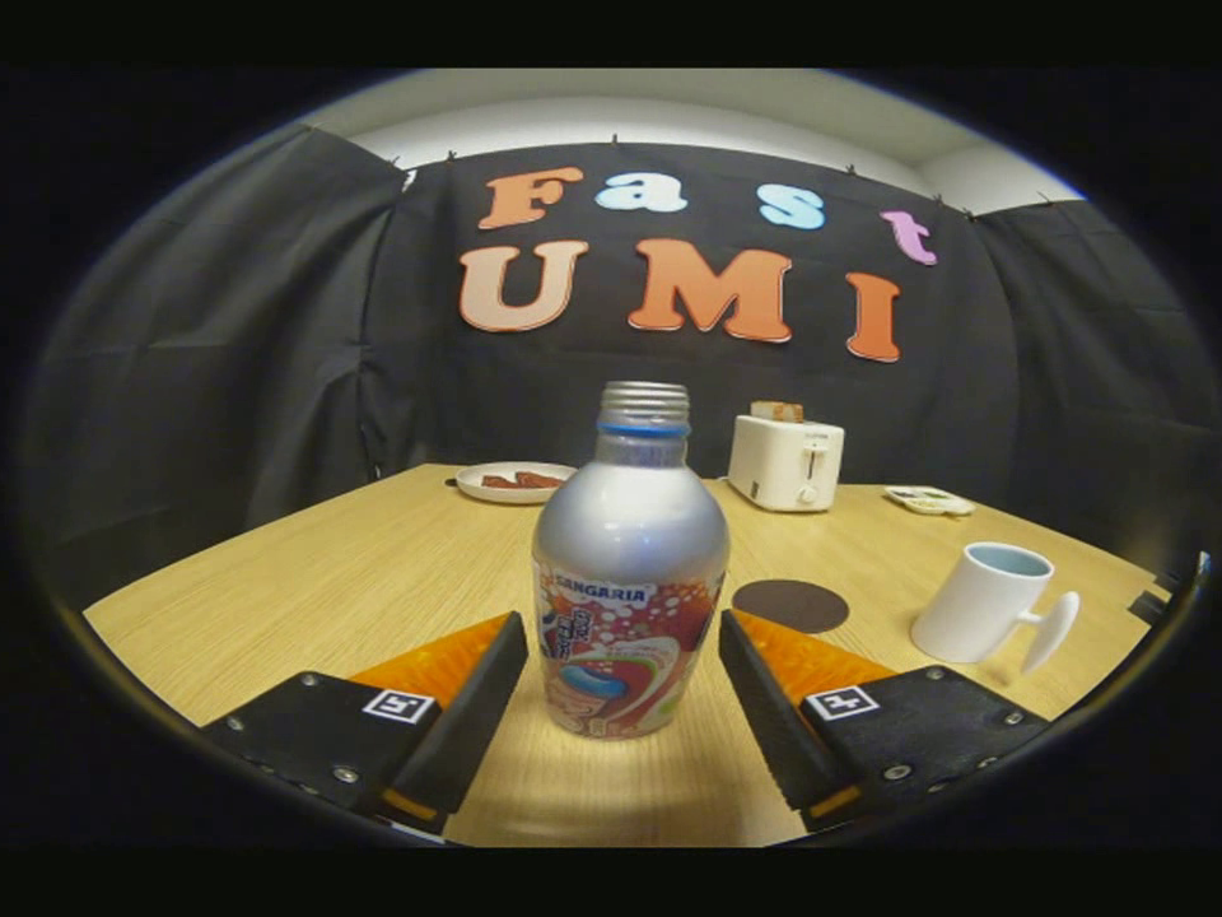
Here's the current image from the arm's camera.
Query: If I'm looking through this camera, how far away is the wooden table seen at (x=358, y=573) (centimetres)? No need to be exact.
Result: 29 centimetres.
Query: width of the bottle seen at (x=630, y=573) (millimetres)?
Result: 62 millimetres.
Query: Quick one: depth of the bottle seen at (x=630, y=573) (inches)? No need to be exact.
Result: 5 inches.
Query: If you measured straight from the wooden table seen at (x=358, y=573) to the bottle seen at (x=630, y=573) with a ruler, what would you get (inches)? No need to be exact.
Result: 11 inches.
